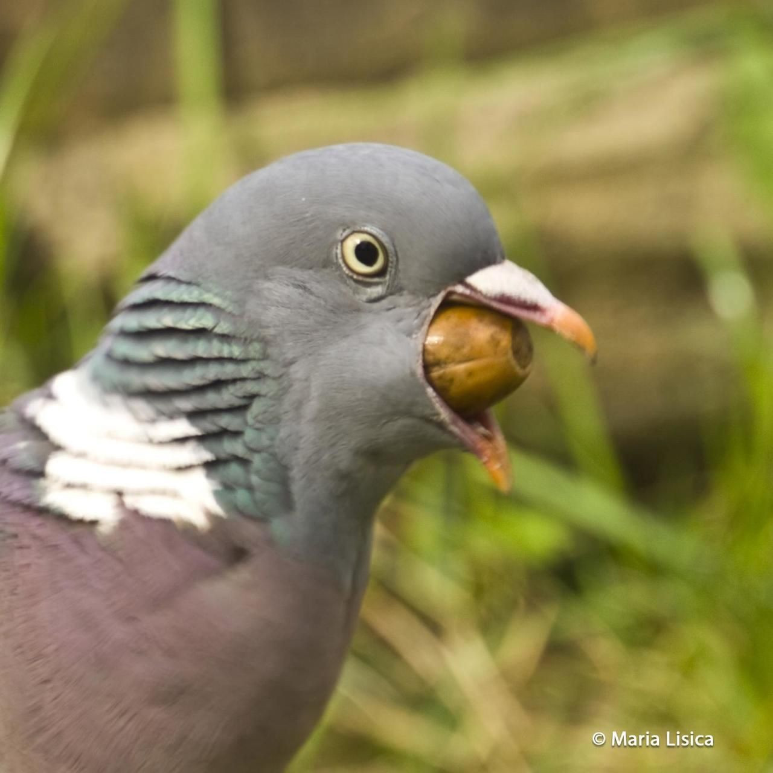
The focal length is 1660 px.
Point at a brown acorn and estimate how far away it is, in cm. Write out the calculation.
Pixel: (475, 356)
Edge pixels: (424, 357), (531, 356)
Apparent span = sqrt((531 - 424)**2 + (357 - 356)**2) = 107 px
Actual span ~ 1.7 cm
Distance from the camera = focal length * actual span / apparent span = 1660 * 1.7 / 107 = 26.4 cm
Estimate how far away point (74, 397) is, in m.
0.282
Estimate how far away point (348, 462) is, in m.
0.267
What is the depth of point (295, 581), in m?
0.269
